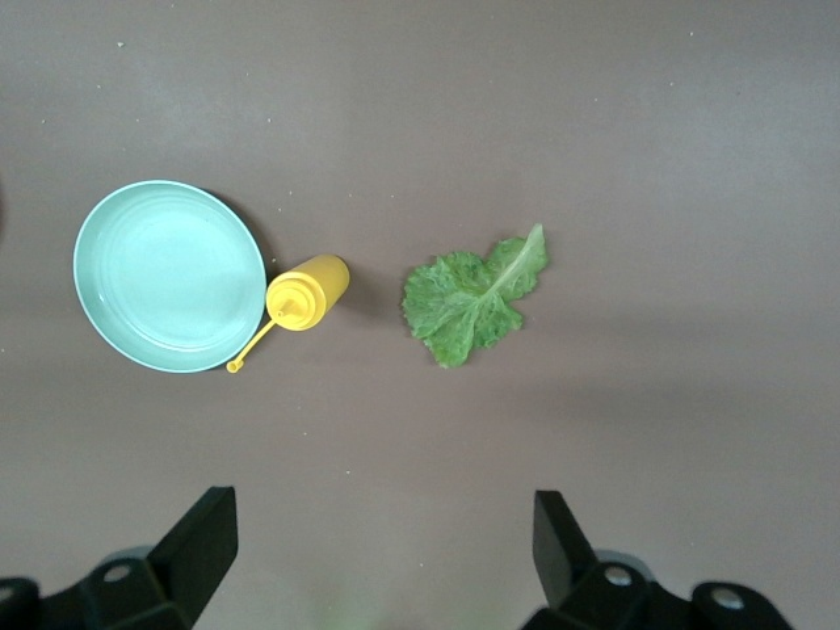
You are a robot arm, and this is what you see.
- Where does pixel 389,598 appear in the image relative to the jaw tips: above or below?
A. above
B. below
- B
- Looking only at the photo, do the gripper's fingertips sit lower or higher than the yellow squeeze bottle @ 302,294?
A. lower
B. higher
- A
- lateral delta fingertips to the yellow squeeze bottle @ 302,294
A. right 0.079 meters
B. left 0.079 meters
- B
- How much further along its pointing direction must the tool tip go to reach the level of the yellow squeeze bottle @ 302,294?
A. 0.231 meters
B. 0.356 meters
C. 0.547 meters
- A
